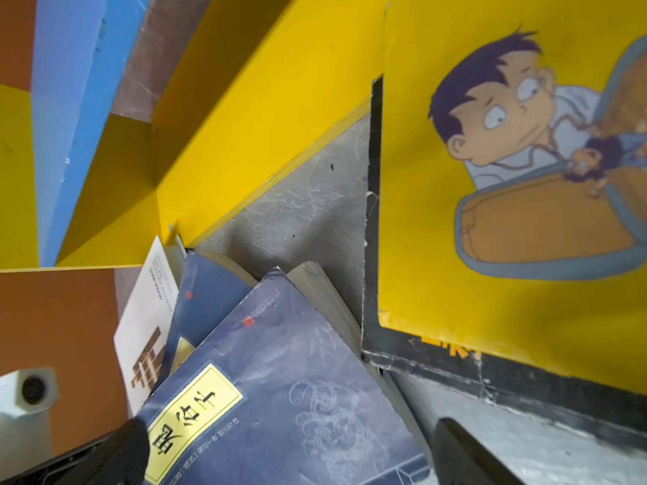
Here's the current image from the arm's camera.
**Question:** From the camera's view, to sweep the yellow cartoon book away from the gripper, do you sweep to the right?
a) yes b) no
**Answer:** a) yes

**Question:** Which side of the frame should the arm head for if it wants to avoid the yellow cartoon book: left or right?
a) left b) right
**Answer:** a) left

